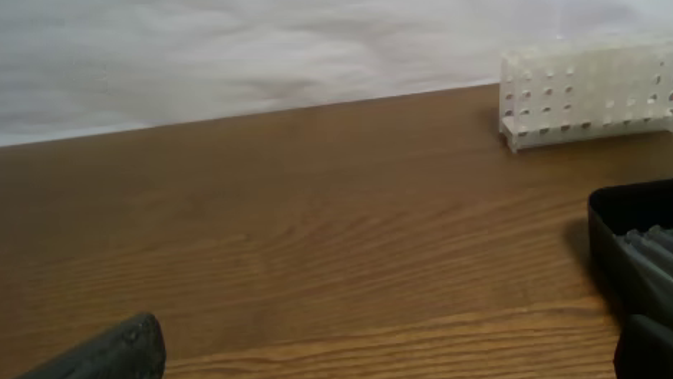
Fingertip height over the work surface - 16.3cm
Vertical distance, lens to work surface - 24.4cm
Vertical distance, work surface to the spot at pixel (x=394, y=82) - 1.7cm
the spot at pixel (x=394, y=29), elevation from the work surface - 8.9cm
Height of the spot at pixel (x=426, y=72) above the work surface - 2.7cm
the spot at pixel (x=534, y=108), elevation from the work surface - 4.5cm
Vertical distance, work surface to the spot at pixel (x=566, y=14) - 8.1cm
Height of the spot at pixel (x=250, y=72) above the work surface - 5.6cm
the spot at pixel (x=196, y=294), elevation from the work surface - 0.0cm
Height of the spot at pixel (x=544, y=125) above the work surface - 2.3cm
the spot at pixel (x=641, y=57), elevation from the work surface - 8.3cm
